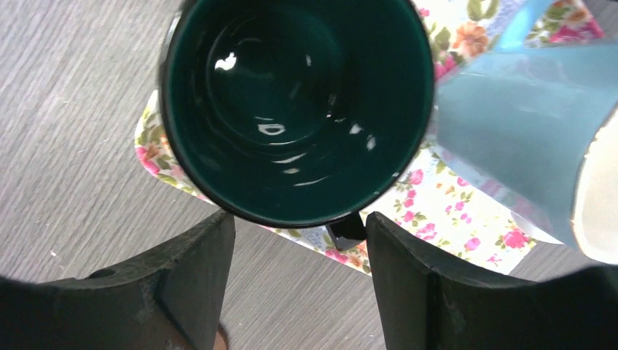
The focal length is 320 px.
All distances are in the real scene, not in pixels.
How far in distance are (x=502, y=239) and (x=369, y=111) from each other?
21.1 cm

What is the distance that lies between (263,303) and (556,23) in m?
0.275

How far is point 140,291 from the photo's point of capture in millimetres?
65

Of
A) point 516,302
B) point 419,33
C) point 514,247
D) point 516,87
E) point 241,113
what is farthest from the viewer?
point 514,247

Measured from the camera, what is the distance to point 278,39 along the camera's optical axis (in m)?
0.147

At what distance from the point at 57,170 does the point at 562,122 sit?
0.234 m

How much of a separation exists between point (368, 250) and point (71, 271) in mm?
187

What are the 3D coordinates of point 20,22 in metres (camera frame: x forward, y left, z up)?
(0.144, 0.131, 0.072)

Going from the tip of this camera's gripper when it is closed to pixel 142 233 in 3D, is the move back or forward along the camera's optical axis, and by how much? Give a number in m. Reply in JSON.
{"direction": "forward", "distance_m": 0.048}

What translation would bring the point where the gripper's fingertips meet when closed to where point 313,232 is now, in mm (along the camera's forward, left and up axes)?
(66, -8, -19)

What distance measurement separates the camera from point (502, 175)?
5.24 inches

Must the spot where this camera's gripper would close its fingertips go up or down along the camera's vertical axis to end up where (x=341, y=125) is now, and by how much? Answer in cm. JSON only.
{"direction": "up", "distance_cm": 4.3}

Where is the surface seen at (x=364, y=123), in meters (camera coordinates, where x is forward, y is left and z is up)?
(0.134, -0.025, 0.023)

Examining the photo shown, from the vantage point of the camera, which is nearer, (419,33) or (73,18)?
(419,33)

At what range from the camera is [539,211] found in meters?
0.119

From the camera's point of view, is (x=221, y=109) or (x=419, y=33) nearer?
(x=419, y=33)

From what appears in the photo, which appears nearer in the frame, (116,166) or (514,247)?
(116,166)

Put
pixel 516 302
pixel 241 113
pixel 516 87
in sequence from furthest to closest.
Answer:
1. pixel 241 113
2. pixel 516 87
3. pixel 516 302

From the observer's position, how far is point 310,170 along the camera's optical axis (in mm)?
138

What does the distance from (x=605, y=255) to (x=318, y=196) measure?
0.109 meters

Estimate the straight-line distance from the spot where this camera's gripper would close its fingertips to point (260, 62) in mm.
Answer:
76

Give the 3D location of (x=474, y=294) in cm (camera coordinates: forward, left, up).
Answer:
(5.4, -2.9, -2.0)

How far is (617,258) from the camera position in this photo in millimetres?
119

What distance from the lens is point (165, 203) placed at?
0.634 ft

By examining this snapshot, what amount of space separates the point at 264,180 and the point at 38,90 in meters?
0.127

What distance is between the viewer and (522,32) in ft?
0.642

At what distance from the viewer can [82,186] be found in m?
0.178
